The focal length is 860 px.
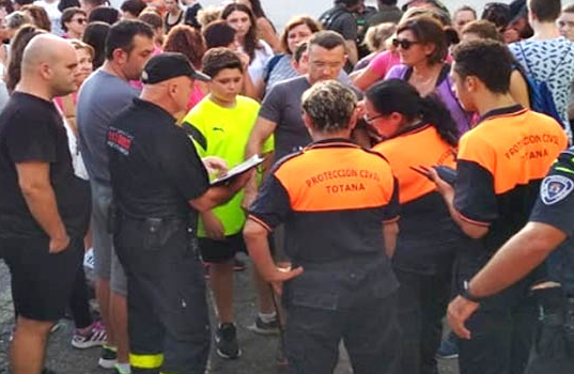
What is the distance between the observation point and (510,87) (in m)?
4.02

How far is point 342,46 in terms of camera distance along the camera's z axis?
16.6ft

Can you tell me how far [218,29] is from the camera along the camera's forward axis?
5.91 metres

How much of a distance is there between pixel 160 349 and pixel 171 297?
40 centimetres

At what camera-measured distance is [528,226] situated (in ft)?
10.3

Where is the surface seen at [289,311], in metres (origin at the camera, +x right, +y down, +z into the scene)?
(0.01, 0.55, 3.86)

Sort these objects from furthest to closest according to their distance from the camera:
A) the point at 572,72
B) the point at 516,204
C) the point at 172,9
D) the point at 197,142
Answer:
1. the point at 172,9
2. the point at 572,72
3. the point at 197,142
4. the point at 516,204

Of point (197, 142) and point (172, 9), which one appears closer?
point (197, 142)

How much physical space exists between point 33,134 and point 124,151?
0.43 metres

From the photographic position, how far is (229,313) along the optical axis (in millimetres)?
5238

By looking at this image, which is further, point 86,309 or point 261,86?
point 261,86

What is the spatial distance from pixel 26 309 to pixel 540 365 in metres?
2.38

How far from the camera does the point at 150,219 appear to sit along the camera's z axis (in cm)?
403

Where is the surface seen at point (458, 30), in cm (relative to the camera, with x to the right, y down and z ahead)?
(127, -117, 651)

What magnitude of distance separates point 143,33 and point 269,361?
2093 mm

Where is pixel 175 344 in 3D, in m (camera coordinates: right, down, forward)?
(-0.53, 0.75, 4.09)

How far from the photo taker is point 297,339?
3798mm

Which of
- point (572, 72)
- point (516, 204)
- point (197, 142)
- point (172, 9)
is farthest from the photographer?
point (172, 9)

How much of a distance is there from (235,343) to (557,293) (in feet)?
8.14

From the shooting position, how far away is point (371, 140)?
4635mm

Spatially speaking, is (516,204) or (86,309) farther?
(86,309)

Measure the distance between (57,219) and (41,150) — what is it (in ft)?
1.16

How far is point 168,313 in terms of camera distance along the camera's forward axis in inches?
161
